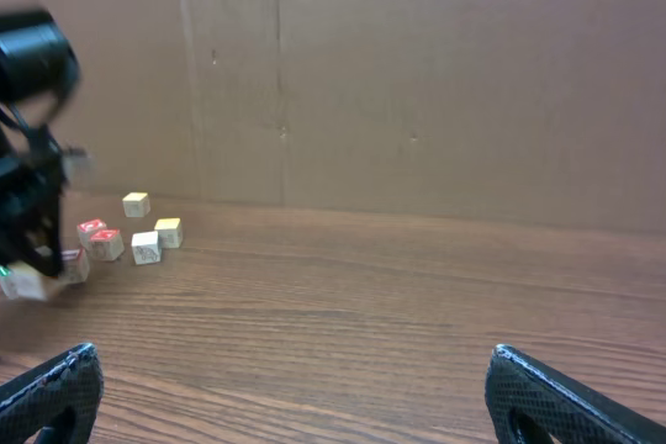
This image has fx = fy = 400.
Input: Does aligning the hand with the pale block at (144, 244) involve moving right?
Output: no
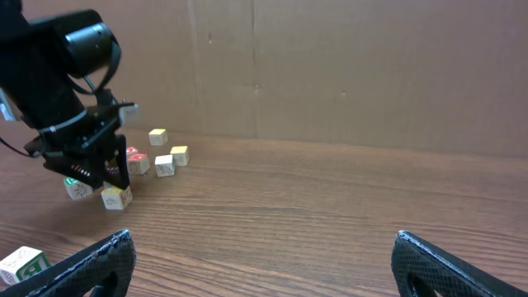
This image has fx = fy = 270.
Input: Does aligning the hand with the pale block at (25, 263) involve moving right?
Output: no
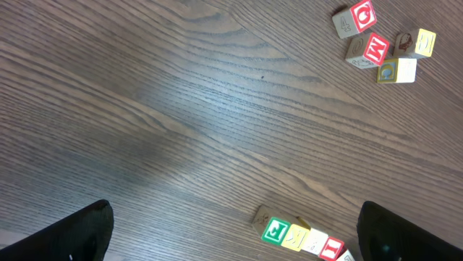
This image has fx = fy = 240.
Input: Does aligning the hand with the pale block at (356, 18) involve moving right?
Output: yes
